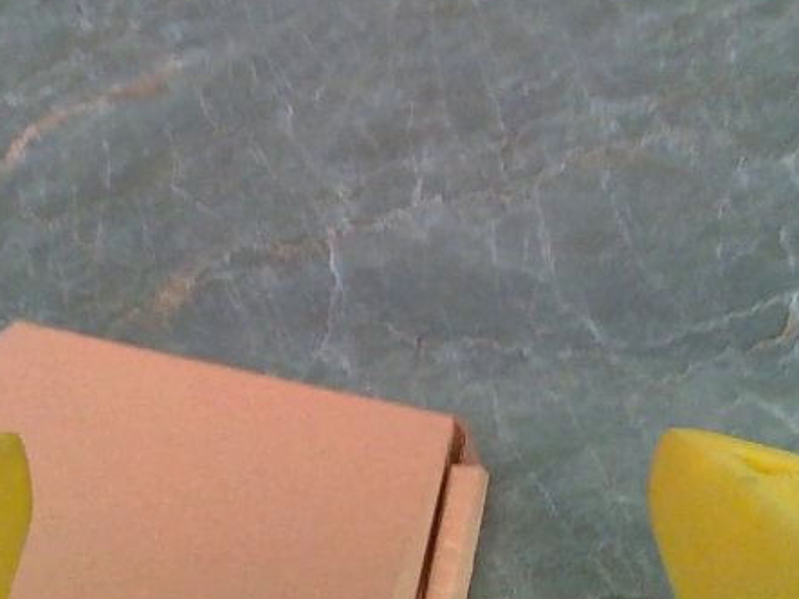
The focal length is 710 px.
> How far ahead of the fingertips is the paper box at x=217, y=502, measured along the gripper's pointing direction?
Approximately 5 cm.
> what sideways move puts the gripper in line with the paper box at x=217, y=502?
About 3 cm to the left, I think.
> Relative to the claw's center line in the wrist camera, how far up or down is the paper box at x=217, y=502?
About 6 cm down.
